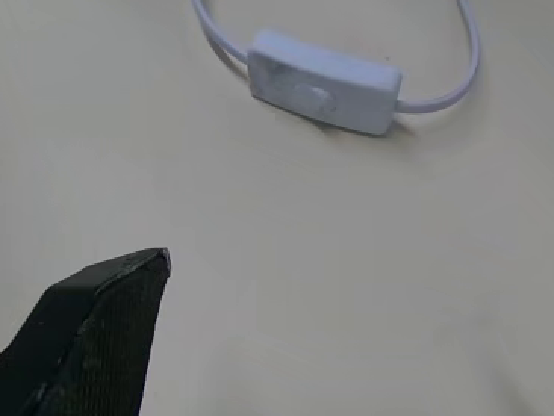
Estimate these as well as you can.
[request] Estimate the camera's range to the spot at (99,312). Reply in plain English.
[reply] The camera is 0.074 m from the spot at (99,312).
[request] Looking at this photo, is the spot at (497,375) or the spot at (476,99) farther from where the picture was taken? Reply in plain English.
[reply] The spot at (476,99) is the farther one.
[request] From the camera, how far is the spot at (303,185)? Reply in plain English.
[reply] The spot at (303,185) sits about 0.216 m away.
